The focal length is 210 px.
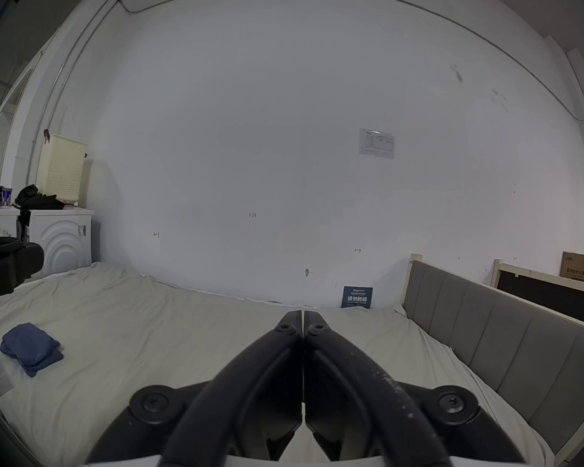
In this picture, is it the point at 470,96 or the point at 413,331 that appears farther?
the point at 470,96

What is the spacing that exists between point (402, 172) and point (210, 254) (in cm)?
124.1

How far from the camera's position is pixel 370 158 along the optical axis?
1.129 meters

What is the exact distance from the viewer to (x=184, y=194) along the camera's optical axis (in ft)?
3.891

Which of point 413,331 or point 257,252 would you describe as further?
point 257,252

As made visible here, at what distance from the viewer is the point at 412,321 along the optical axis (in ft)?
2.921

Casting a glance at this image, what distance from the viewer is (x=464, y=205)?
3.661 feet

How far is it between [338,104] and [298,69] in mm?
361

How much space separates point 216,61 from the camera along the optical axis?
1107 mm

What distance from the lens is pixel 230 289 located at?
1.207m

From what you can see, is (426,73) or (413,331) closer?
(413,331)

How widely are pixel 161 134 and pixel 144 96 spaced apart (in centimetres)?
44.3

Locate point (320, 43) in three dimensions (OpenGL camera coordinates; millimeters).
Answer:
(170, 1303, -1071)

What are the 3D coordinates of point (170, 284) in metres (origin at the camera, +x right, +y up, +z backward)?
(-0.711, -0.306, -1.106)

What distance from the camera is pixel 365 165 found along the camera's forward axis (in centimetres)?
113.3

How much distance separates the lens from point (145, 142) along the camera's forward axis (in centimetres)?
117.3

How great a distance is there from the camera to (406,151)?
3.656ft

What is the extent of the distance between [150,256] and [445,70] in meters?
2.557

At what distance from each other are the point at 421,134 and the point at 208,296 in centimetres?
159.2

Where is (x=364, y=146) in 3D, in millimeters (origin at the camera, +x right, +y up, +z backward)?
(417, 506, -1125)

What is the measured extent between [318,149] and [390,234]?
641 millimetres
